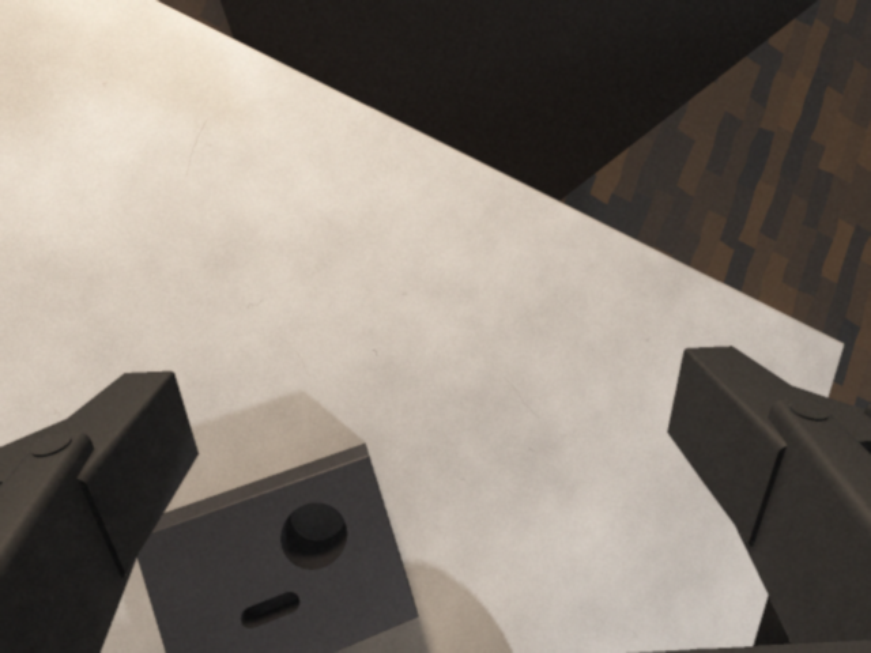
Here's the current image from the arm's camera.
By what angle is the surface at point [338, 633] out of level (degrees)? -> 0°
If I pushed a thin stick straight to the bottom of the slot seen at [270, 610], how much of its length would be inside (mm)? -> 10 mm
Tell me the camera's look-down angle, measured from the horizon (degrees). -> 79°
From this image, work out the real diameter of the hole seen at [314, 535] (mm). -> 23 mm
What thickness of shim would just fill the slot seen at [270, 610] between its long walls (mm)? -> 7 mm
